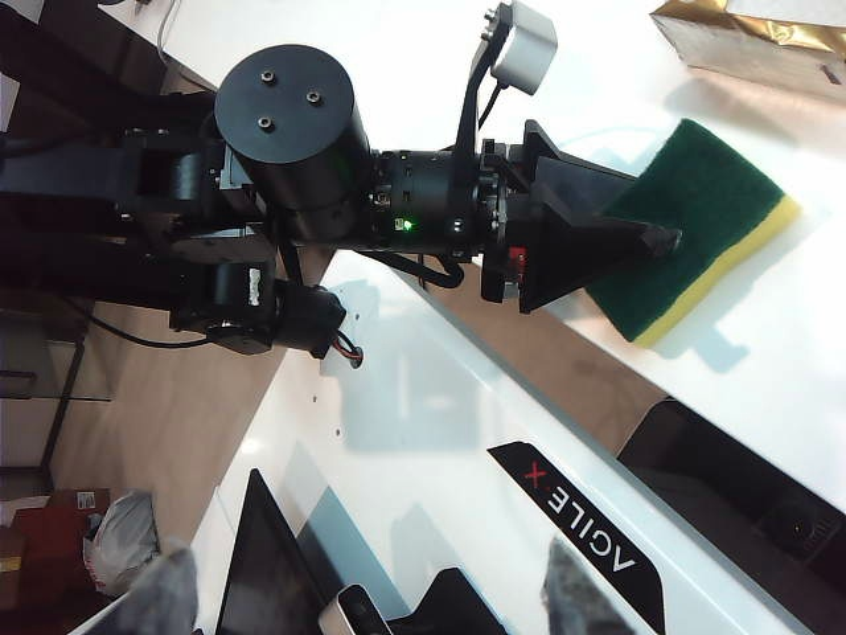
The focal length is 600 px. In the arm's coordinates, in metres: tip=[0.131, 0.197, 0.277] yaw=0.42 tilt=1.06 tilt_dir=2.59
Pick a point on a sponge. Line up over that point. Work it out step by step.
Sponge: pixel (701, 224)
Spot straight below the gripper: (828, 508)
Offset right in the image ≈ -0.030 m
Offset up in the image ≈ 0.136 m
Image right, in the arm's axes = (cos(yaw), sin(yaw)) = (cos(0.42), sin(0.42)) = (0.913, 0.408)
Image up, in the arm's axes = (-sin(yaw), cos(yaw)) = (-0.408, 0.913)
Move = offset right × image right + offset up × image up = -0.030 × (0.913, 0.408) + 0.136 × (-0.408, 0.913) = (-0.083, 0.112) m
Target = tip + move = (0.131, 0.197) + (-0.083, 0.112) = (0.048, 0.309) m
Length of the move = √((-0.083)² + 0.112²) = 0.139 m
Already lined up (within 0.02 m)? 0.139 ≥ 0.02, so no
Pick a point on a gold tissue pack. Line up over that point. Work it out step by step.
Gold tissue pack: pixel (754, 40)
Spot straight below the gripper: (828, 508)
Offset right in the image ≈ 0.012 m, after correcting for the viewing angle (in raw pixels, the point is left of the landing spot)
Offset up in the image ≈ 0.205 m
Image right, in the arm's axes = (cos(yaw), sin(yaw)) = (cos(0.42), sin(0.42)) = (0.913, 0.408)
Image up, in the arm's axes = (-sin(yaw), cos(yaw)) = (-0.408, 0.913)
Move = offset right × image right + offset up × image up = 0.012 × (0.913, 0.408) + 0.205 × (-0.408, 0.913) = (-0.073, 0.192) m
Target = tip + move = (0.131, 0.197) + (-0.073, 0.192) = (0.058, 0.389) m
Length of the move = √((-0.073)² + 0.192²) = 0.205 m
Already lined up (within 0.02 m)? 0.205 ≥ 0.02, so no
